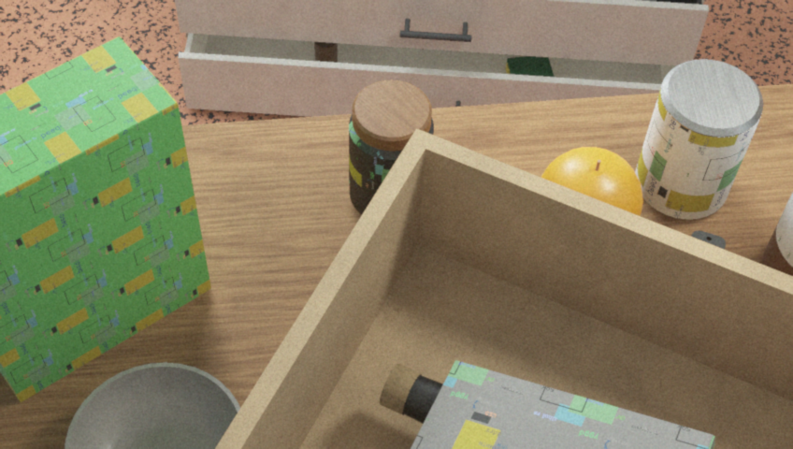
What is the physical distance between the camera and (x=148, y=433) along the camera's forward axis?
0.829m

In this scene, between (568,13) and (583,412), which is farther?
(568,13)

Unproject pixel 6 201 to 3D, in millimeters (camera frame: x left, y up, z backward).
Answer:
(223, 13, -694)

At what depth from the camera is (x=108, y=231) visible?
774 millimetres

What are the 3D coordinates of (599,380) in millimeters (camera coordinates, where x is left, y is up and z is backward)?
(-144, -111, -863)

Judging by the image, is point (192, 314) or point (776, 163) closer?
point (192, 314)

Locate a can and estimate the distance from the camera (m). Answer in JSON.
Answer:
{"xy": [698, 137], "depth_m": 0.868}

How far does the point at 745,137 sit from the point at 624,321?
0.520 feet

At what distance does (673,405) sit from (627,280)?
0.097 m

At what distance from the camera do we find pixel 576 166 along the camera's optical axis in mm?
888

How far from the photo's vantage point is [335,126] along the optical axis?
0.995 meters

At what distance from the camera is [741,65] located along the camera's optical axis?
2.096 m

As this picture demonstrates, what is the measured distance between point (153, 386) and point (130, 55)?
230mm

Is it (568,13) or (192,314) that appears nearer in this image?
(192,314)

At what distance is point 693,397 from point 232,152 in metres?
0.404

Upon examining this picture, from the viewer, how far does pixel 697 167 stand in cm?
89.3

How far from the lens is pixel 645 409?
2.793 feet

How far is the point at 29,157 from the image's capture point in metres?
0.704
